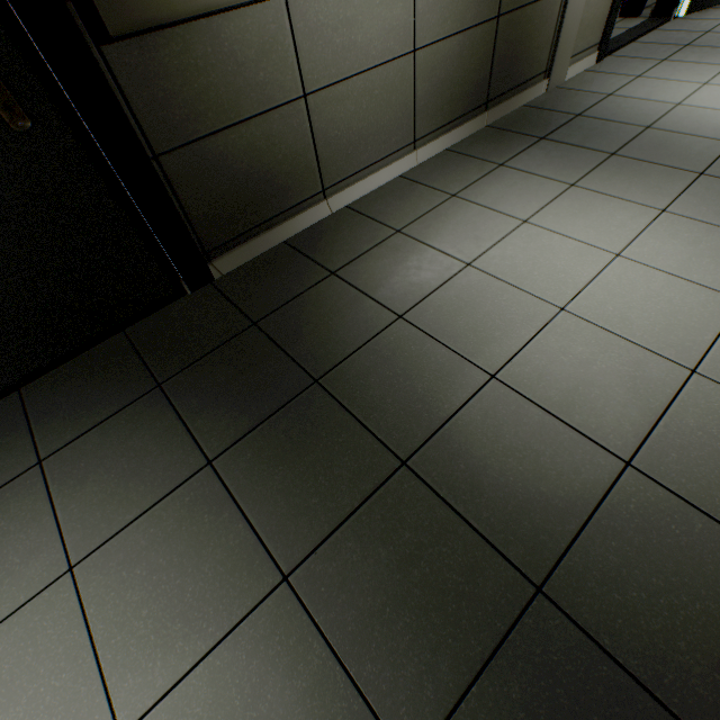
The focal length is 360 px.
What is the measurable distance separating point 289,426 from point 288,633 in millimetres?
635

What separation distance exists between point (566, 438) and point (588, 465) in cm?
10

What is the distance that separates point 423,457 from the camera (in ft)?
4.07

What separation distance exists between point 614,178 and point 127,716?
3.20 m

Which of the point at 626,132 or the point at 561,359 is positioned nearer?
the point at 561,359

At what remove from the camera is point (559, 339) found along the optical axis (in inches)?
58.4

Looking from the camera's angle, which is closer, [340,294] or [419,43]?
[340,294]

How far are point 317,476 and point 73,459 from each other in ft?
3.22

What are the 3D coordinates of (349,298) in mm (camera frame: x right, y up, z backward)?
(-53, 306, -1795)

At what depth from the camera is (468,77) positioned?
251 centimetres

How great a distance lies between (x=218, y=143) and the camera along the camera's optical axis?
1689mm

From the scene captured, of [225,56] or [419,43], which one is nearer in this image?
[225,56]

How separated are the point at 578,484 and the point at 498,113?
3.01m

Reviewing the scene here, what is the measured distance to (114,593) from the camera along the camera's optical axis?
1090 millimetres

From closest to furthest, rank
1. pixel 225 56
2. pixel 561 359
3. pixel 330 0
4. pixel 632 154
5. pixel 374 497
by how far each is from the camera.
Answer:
1. pixel 374 497
2. pixel 561 359
3. pixel 225 56
4. pixel 330 0
5. pixel 632 154

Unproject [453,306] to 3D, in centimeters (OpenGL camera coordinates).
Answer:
(44, 25, -167)

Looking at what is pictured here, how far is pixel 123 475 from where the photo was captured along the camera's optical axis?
133 centimetres

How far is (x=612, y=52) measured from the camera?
362 centimetres

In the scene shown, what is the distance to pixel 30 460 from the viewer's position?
142 cm

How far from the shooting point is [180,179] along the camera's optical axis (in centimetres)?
166

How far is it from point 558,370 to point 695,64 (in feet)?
12.7

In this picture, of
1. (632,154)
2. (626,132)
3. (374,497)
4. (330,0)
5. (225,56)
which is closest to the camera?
(374,497)

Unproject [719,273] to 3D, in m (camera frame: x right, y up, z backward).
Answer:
(1.60, 0.38, -1.60)
